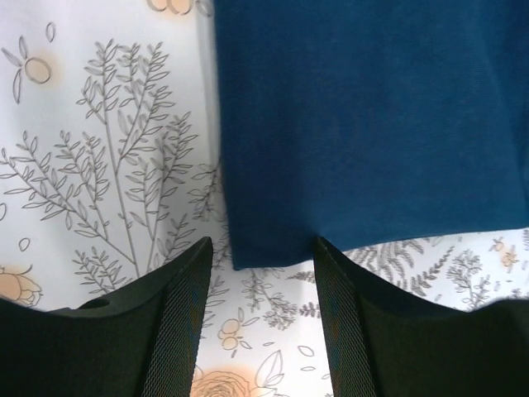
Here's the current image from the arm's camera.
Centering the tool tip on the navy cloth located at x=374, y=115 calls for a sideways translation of 2.1 inches to the right.
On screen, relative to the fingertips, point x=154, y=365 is lower.
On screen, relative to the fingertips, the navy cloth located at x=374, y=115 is higher.
